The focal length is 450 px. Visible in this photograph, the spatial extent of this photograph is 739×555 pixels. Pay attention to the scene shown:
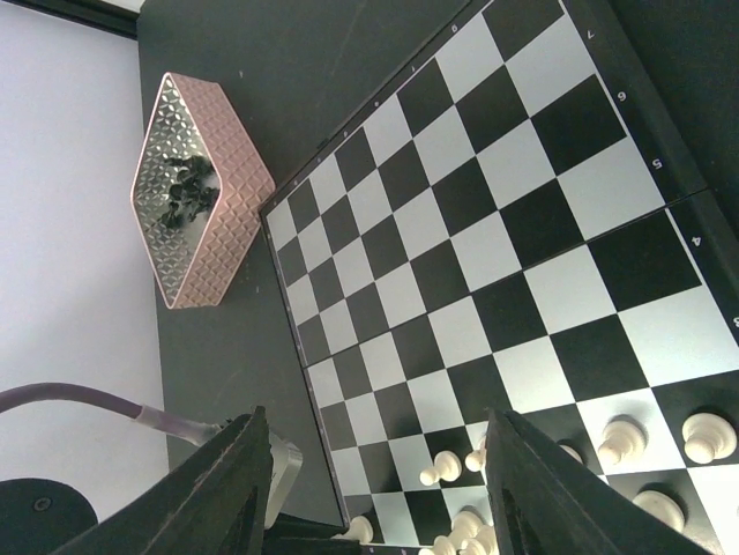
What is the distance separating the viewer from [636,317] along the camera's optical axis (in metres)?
0.181

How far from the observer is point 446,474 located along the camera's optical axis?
244 mm

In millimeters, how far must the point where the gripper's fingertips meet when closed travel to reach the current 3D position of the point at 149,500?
48

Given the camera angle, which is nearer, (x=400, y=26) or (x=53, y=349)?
(x=400, y=26)

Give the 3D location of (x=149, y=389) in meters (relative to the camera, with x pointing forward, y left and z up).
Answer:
(0.670, 0.321, -0.164)

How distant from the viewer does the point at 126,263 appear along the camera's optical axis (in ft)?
2.164

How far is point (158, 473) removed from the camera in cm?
66.8

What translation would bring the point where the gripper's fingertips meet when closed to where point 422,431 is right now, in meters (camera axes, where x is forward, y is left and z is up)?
(0.169, -0.031, -0.056)

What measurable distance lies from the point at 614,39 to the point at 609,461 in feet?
0.553

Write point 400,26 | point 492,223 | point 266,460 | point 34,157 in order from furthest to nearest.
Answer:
point 34,157
point 400,26
point 492,223
point 266,460

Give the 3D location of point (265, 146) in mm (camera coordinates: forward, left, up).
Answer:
(403, 89, 118)

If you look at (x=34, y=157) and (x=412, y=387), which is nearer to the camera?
(x=412, y=387)

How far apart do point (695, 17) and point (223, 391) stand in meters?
0.472

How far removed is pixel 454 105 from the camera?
239 millimetres

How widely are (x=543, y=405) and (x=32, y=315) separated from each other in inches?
24.94

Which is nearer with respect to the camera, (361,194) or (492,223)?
(492,223)

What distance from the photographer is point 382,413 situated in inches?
11.33

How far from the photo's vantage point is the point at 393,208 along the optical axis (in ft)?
0.898

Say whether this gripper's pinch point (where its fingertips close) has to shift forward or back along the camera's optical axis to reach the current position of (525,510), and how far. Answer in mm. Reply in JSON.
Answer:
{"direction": "back", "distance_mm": 20}

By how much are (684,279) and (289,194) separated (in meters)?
0.263

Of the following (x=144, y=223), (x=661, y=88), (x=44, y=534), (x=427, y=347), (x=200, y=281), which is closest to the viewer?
(x=44, y=534)

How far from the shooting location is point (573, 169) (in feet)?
0.644

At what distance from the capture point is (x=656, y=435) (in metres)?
0.177

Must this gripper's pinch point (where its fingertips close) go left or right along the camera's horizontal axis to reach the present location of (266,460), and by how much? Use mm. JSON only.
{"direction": "left", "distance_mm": 23}

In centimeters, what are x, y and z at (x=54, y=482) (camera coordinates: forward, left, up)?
(17.2, 11.9, -7.8)

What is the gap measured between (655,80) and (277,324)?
31.6cm

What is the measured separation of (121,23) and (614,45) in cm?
72.0
